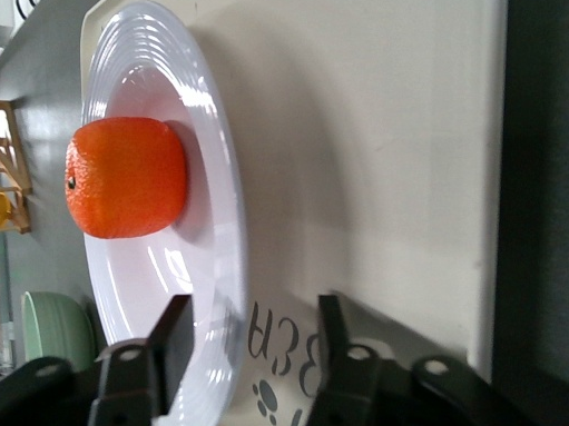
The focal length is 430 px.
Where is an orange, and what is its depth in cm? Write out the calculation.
Location: (127, 176)
Opposite edges: (65, 180), (185, 173)
Apparent span = sqrt((185 - 65)**2 + (180 - 173)**2) = 120 px
True span ~ 6.2 cm
Distance = focal length * true span / apparent span = 430 * 6.2 / 120 = 22.2 cm
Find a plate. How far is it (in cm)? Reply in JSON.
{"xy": [149, 67], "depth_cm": 23.1}
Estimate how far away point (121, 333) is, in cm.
32.4
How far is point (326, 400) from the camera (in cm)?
9.1
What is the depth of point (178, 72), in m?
0.19
